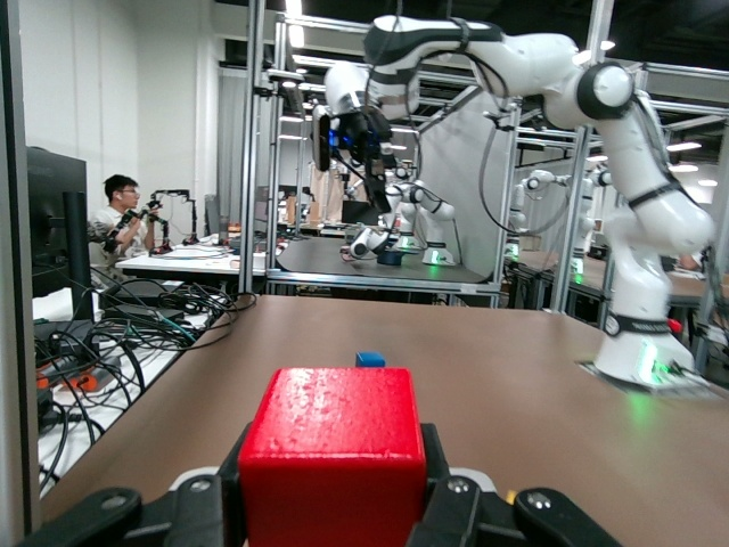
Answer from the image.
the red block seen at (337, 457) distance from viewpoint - 11.8 centimetres
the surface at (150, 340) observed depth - 100.7 centimetres
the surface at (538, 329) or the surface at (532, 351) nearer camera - the surface at (532, 351)
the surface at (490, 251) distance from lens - 242.6 centimetres
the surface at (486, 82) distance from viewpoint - 91.2 centimetres
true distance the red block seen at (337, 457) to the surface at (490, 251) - 241.4 centimetres
